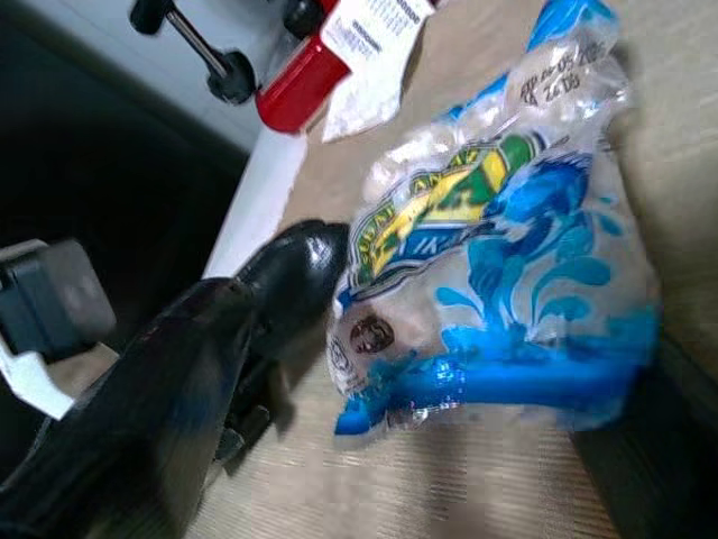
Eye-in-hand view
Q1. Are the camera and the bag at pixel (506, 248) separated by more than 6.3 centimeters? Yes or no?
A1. yes

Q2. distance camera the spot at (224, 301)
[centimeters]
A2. roughly 8.6 centimeters

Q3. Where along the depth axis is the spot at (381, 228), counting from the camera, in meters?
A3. roughly 0.140 meters

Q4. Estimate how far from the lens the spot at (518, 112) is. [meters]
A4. roughly 0.121 meters

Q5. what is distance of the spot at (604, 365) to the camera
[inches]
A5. roughly 2.5 inches

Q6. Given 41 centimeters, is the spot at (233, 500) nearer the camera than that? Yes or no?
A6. yes

